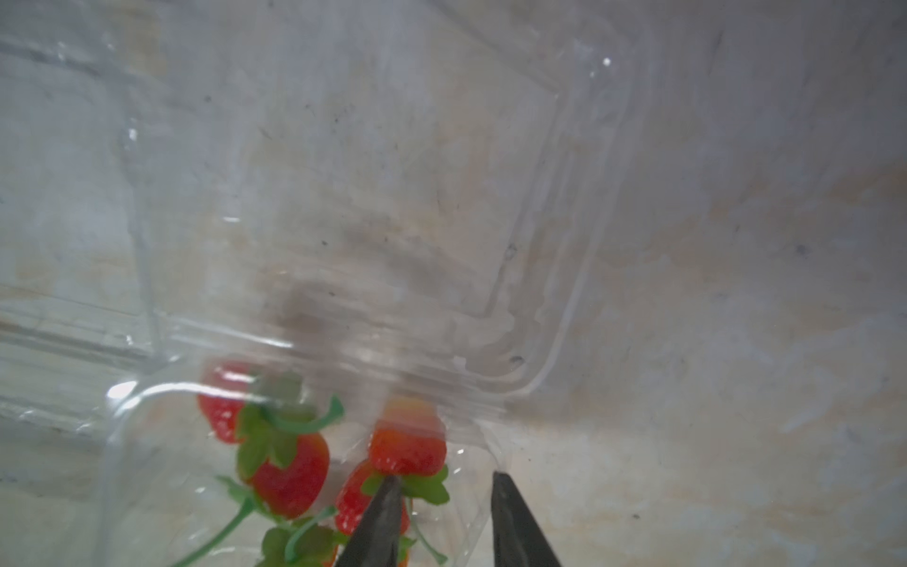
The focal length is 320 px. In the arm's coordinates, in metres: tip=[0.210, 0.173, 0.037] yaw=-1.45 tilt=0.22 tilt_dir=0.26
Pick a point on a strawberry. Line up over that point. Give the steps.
Strawberry: pixel (407, 447)
Where the gripper would land: (451, 453)
Gap right in the image ≈ -0.014 m
Gap up in the image ≈ 0.004 m
Image right, in the arm's axes = (cos(yaw), sin(yaw)) = (cos(-1.45), sin(-1.45)) = (0.121, -0.993)
Image up, in the arm's axes = (-sin(yaw), cos(yaw)) = (0.993, 0.121)
Move = gap right · image right + gap up · image up = -0.014 · (0.121, -0.993) + 0.004 · (0.993, 0.121) = (0.002, 0.014) m
Goal = tip + move = (0.210, 0.173) + (0.002, 0.014) = (0.212, 0.187) m
Distance to move = √(0.002² + 0.014²) = 0.014 m
Lined up to begin with (within 0.02 m)? 0.014 < 0.02, so yes
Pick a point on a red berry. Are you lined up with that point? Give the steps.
Red berry: pixel (288, 489)
Where the gripper would land: (451, 453)
Gap right in the image ≈ -0.049 m
Gap up in the image ≈ -0.005 m
Image right, in the arm's axes = (cos(yaw), sin(yaw)) = (cos(-1.45), sin(-1.45)) = (0.121, -0.993)
Image up, in the arm's axes = (-sin(yaw), cos(yaw)) = (0.993, 0.121)
Move = gap right · image right + gap up · image up = -0.049 · (0.121, -0.993) + (-0.005) · (0.993, 0.121) = (-0.011, 0.048) m
Goal = tip + move = (0.210, 0.173) + (-0.011, 0.048) = (0.199, 0.221) m
Distance to move = √((-0.011)² + 0.048²) = 0.049 m
Lined up (within 0.02 m)? 0.049 ≥ 0.02, so no
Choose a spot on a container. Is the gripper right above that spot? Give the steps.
Container: pixel (313, 190)
Where the gripper would land: (451, 453)
Gap right in the image ≈ -0.043 m
Gap up in the image ≈ 0.077 m
Image right, in the arm's axes = (cos(yaw), sin(yaw)) = (cos(-1.45), sin(-1.45)) = (0.121, -0.993)
Image up, in the arm's axes = (-sin(yaw), cos(yaw)) = (0.993, 0.121)
Move = gap right · image right + gap up · image up = -0.043 · (0.121, -0.993) + 0.077 · (0.993, 0.121) = (0.071, 0.052) m
Goal = tip + move = (0.210, 0.173) + (0.071, 0.052) = (0.281, 0.225) m
Distance to move = √(0.071² + 0.052²) = 0.088 m
Lined up (within 0.02 m)? 0.088 ≥ 0.02, so no
